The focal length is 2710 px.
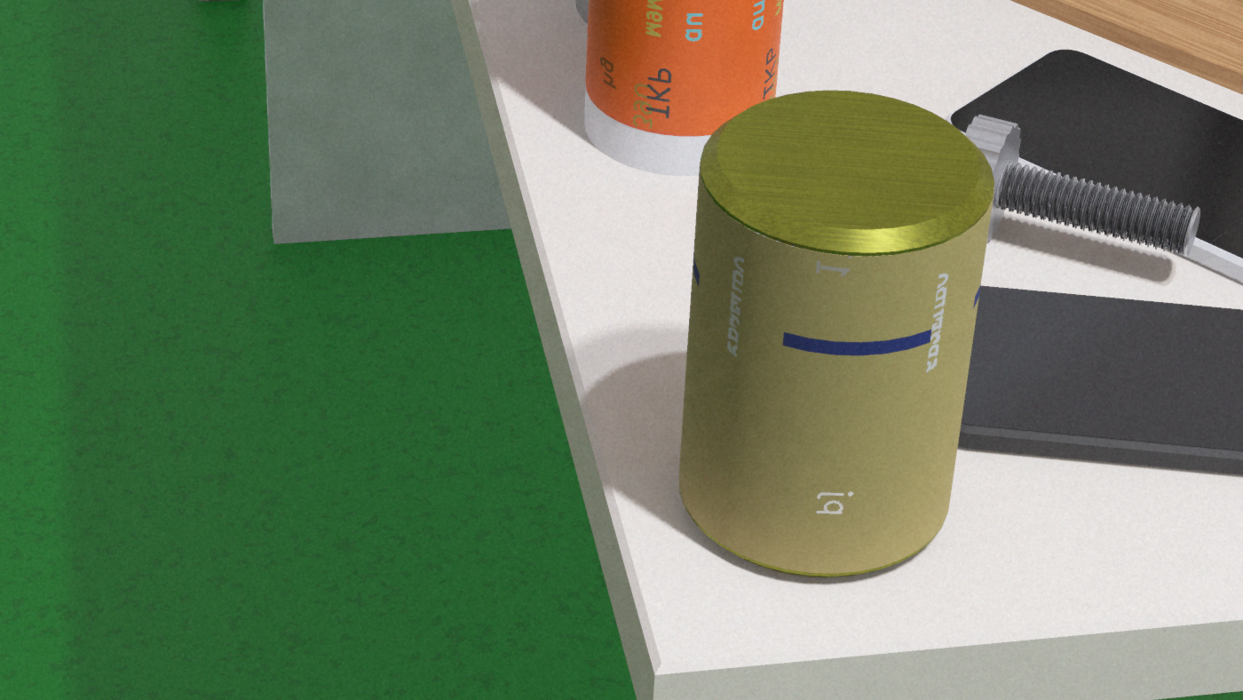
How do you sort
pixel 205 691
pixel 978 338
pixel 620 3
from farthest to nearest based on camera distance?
pixel 205 691, pixel 620 3, pixel 978 338

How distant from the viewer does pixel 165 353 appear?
7.528ft

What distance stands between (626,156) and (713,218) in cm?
20.9

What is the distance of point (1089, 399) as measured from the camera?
2.528 feet

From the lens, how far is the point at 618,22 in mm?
851

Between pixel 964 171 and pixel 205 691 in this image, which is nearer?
pixel 964 171

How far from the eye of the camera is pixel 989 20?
967 mm

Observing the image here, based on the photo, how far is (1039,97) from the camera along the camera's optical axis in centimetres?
90.8

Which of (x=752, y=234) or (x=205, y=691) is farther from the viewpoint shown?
(x=205, y=691)

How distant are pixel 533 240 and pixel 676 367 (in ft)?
0.271

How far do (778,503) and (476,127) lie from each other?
1729 mm

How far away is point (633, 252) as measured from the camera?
0.837 m

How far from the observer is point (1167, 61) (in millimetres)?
946

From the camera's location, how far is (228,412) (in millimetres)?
2232

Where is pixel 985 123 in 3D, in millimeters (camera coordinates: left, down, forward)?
(-112, -70, 835)

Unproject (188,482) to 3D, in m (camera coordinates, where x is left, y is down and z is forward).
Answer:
(0.345, 0.106, 2.156)

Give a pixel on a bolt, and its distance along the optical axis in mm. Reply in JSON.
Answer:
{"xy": [1076, 196], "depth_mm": 828}

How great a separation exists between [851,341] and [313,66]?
1720 millimetres
